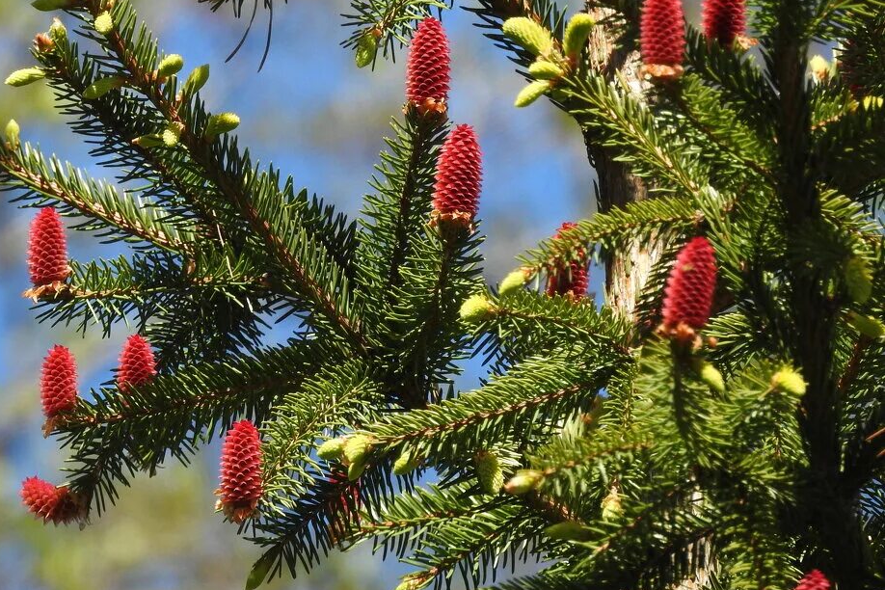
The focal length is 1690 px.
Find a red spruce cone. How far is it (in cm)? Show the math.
Pixel: (458, 179)
Edges: (452, 226), (464, 124)
Size in pixels = √((464 - 452)² + (226 - 124)²) = 103 px
Physical size ≈ 4.4 cm
Distance from the camera = focal length × physical size / size in pixels = 1690 × 4.4 / 103 = 72.2 cm
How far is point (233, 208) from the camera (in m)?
0.781
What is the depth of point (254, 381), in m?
0.789
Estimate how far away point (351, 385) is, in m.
0.771
